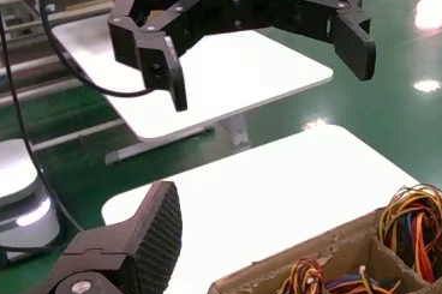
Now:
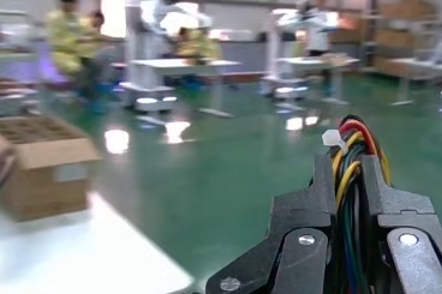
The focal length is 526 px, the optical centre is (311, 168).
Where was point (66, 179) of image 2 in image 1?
out of view
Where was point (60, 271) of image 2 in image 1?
[202, 78]
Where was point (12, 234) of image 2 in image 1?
hidden
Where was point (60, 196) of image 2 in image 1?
hidden
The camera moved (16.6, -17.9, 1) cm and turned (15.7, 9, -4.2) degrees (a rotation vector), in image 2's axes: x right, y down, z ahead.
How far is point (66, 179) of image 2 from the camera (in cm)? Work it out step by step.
Match in image 1: out of view, so can't triangulate
Depth by eye: about 189.4 cm
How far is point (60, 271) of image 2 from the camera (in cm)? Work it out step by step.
Match in image 1: (202, 78)
Lens distortion: small
Corrected for the turn = (202, 78) rotated by (-15.7, -9, 4.2) degrees = (115, 211)
Shift in y = 211 - 271 = -60 px
Pixels from centre = 211 - 168 = 43 px
Depth = (focal length * move down - pixels from centre * move ahead) / shift = (526 * (-17.9) - 43 * 1) / (-60) = (-9415.4 - 43) / (-60) = -9458.4 / (-60) = 157.6 cm
